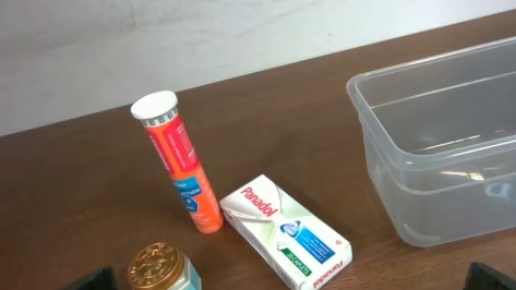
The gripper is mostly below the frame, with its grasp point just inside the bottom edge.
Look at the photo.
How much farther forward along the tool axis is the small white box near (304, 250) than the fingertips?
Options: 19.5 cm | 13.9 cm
13.9 cm

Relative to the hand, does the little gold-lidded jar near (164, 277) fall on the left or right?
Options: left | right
left

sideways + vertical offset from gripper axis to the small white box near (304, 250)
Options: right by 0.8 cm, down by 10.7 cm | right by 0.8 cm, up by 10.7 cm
right by 0.8 cm, down by 10.7 cm

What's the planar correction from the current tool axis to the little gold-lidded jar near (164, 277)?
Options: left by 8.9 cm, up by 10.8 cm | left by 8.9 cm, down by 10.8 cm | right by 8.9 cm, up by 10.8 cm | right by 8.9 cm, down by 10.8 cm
left by 8.9 cm, down by 10.8 cm

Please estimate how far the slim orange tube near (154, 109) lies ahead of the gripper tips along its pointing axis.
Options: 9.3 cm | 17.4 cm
17.4 cm

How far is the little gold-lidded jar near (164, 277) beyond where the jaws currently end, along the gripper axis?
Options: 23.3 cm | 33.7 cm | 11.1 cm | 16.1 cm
11.1 cm

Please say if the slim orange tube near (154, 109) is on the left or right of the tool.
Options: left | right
left

